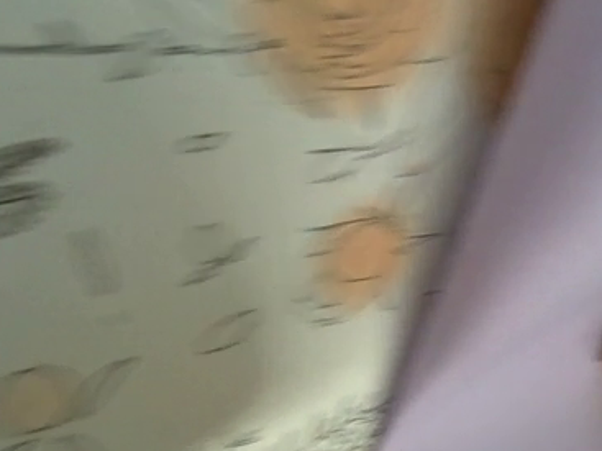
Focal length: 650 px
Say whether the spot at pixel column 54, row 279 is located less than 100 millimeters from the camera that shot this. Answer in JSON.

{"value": true}

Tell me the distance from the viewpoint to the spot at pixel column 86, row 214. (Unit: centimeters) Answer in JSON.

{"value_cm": 7.7}

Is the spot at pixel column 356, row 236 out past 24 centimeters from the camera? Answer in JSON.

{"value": false}

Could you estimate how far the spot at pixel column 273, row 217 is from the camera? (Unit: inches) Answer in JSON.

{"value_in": 3.6}

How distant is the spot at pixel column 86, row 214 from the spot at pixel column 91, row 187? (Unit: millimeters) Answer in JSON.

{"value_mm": 3}

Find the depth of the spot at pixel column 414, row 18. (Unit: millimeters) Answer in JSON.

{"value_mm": 93}

